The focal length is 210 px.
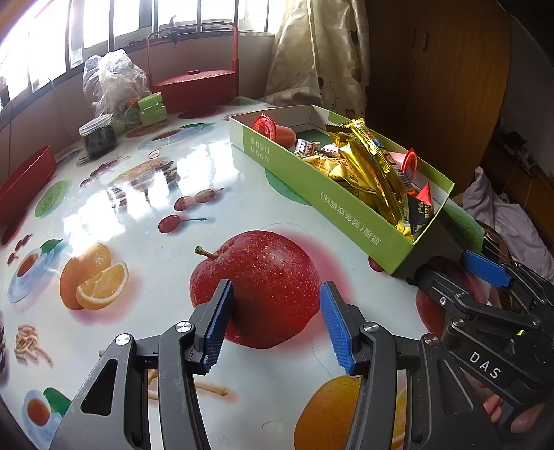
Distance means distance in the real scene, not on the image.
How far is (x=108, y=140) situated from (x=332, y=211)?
0.39 meters

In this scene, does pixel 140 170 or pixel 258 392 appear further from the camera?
pixel 140 170

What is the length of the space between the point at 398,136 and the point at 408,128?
65mm

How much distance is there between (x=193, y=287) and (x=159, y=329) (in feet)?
0.12

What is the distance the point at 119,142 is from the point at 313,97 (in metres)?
0.57

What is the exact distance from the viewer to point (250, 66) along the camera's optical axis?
593 mm

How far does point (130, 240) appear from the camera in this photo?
0.15 metres

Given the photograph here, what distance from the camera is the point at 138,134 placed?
12.07 inches

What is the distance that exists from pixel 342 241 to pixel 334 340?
0.289ft

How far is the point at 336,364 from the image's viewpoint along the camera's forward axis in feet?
0.33

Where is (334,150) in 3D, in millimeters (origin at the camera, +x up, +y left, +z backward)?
(94, -68, -224)

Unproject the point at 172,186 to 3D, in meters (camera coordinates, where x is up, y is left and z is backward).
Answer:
(0.048, 0.105, -0.195)

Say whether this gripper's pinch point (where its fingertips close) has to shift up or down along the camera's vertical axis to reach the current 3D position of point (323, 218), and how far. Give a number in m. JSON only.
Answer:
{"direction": "up", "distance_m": 0.047}

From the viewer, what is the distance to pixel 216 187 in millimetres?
195

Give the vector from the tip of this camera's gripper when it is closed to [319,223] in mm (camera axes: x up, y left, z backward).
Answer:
(43, -36, -39)

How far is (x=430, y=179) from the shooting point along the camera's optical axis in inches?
7.77

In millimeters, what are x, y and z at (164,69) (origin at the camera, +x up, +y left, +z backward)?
(469, 316, -414)

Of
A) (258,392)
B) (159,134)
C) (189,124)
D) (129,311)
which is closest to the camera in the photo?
(258,392)

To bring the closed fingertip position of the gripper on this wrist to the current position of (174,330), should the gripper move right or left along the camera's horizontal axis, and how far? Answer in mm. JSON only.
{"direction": "left", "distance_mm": 40}

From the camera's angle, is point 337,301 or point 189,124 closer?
point 337,301

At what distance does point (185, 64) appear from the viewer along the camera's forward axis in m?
0.45

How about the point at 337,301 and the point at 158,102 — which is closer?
the point at 337,301

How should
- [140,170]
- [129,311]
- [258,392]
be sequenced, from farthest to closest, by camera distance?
[140,170]
[129,311]
[258,392]

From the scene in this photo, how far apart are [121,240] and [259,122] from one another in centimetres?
18.2

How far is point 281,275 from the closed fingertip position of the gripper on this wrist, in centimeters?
1.1

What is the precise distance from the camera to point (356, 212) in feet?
0.46

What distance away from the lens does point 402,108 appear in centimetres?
65.8
